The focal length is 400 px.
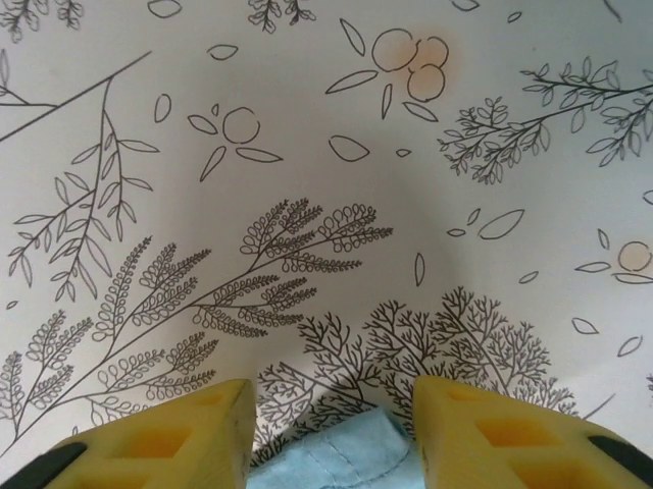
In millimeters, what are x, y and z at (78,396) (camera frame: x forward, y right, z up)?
(97, -62, -38)

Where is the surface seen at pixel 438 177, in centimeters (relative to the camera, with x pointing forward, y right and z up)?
(8.9, 2.4, 1.5)

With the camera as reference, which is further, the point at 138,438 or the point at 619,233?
the point at 619,233

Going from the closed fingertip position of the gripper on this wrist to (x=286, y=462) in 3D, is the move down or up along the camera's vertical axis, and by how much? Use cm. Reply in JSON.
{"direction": "down", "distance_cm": 1.8}

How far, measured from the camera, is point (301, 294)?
0.304 ft

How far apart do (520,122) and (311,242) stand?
5.3 centimetres

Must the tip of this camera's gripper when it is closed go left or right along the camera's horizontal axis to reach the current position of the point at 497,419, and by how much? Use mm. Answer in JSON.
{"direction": "right", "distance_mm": 29}

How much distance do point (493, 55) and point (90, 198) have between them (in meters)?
0.095

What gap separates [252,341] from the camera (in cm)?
9.4

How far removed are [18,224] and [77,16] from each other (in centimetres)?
4.8

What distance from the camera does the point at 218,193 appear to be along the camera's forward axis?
3.52 inches

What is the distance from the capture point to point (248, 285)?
0.092 meters

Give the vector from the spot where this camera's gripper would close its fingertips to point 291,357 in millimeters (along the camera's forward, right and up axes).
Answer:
(2, -10, 9)

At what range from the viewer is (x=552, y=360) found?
3.72 inches

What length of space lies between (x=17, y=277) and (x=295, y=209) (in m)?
0.068

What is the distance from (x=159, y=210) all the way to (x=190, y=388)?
0.143ft

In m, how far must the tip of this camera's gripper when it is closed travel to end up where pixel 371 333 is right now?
0.017

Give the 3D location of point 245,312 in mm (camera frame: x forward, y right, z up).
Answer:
(93, -20, -16)

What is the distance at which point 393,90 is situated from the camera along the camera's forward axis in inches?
3.38

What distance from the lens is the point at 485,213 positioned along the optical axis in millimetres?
90

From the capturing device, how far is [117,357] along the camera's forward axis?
9.5 cm

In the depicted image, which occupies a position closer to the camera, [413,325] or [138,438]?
[138,438]

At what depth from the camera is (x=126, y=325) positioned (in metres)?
0.094

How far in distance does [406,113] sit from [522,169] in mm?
29

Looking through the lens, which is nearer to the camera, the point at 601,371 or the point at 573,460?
the point at 573,460
